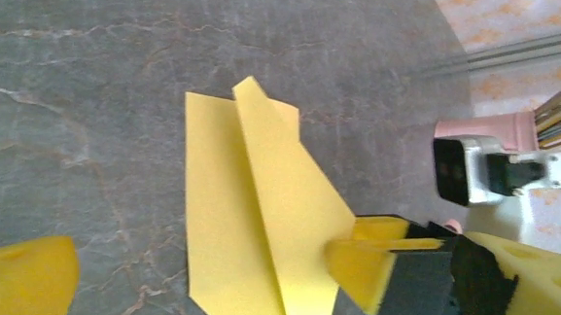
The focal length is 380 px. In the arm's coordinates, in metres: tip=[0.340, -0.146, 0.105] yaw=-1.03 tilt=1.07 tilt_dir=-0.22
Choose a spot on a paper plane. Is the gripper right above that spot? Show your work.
Paper plane: pixel (262, 218)
Spot straight below the gripper: (78, 236)
Gap right in the image ≈ 0.102 m
Gap up in the image ≈ 0.004 m
Image right, in the arm's axes = (cos(yaw), sin(yaw)) = (cos(-1.03), sin(-1.03)) = (0.515, -0.857)
Image up, in the arm's axes = (-sin(yaw), cos(yaw)) = (0.857, 0.515)
Move = gap right × image right + gap up × image up = 0.102 × (0.515, -0.857) + 0.004 × (0.857, 0.515) = (0.056, -0.085) m
Target = tip + move = (0.340, -0.146) + (0.056, -0.085) = (0.396, -0.231) m
Length of the move = √(0.056² + (-0.085)²) = 0.102 m
Lined up (within 0.02 m)? 0.102 ≥ 0.02, so no
